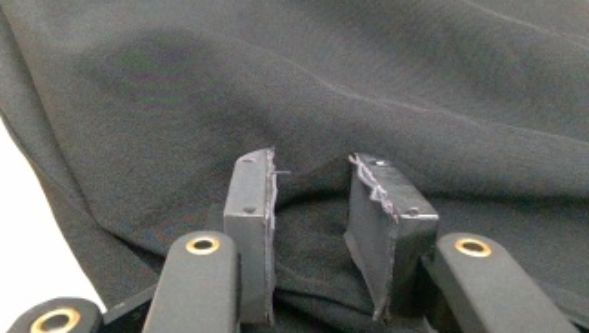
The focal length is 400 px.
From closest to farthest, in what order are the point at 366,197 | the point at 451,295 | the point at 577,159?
the point at 451,295 → the point at 366,197 → the point at 577,159

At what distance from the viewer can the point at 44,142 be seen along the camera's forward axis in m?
0.108

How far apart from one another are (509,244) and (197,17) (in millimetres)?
127

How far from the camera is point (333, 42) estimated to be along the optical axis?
15.3 centimetres

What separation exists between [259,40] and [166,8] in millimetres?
35

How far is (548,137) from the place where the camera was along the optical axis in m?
0.145

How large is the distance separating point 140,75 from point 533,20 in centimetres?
17.8

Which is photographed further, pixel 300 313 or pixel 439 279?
pixel 300 313

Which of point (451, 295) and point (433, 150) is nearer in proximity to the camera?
point (451, 295)

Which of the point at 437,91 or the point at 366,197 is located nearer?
the point at 366,197

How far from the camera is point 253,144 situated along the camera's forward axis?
0.379ft

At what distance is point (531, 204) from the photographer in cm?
12.9

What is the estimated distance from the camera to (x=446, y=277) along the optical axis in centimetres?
6.8

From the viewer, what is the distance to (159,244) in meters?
0.098

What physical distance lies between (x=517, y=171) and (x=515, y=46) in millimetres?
60

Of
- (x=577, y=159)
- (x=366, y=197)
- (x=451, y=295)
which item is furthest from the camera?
(x=577, y=159)

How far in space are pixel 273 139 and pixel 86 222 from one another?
0.056m

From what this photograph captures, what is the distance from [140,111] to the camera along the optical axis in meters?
0.112

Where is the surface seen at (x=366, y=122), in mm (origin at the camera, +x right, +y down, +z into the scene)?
(21, -13, 118)

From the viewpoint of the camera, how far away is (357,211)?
0.337 ft

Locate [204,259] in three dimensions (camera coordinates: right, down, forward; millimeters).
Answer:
(-16, 16, 67)

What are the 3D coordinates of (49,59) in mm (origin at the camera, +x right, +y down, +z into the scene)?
(-73, -32, 114)

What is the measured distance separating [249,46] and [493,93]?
0.093m
